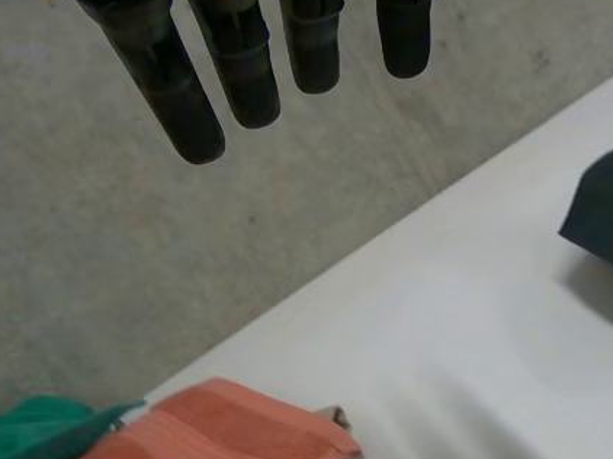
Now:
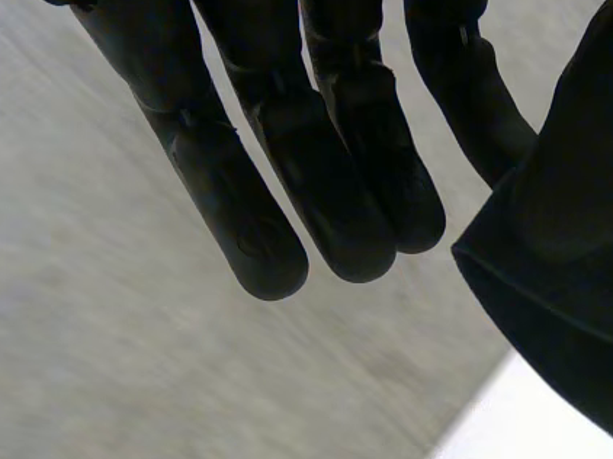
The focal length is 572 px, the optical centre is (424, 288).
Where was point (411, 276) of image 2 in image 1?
[459, 30]
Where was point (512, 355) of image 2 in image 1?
[529, 135]
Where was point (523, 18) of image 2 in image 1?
out of view
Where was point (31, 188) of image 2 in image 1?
out of view
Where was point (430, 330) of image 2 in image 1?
[463, 87]
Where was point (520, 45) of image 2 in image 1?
out of view
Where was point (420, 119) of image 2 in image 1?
out of view
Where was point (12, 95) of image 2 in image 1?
out of view
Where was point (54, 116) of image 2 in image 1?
out of view
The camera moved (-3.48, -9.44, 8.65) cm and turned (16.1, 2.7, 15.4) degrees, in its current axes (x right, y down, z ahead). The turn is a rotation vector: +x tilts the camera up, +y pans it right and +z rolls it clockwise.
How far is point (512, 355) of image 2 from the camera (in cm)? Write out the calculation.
Same point in image 1: (529, 135)
Lens distortion: small
With the camera's turn undone = (529, 135) rotated by (-16.1, -2.7, -15.4) degrees = (477, 280)
Shift in y = 280 - 355 = -75 px
Pixels from centre = 280 - 288 = -8 px
Depth = (focal length * move down - pixels from centre * move ahead) / shift = (572 * (-9.44) - (-8) * 8.65) / (-75) = (-5399.68 - (-69.2)) / (-75) = -5330.48 / (-75) = 71.1 cm
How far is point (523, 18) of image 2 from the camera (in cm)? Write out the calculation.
Same point in image 1: out of view, so can't triangulate
Depth ~ 79.0 cm
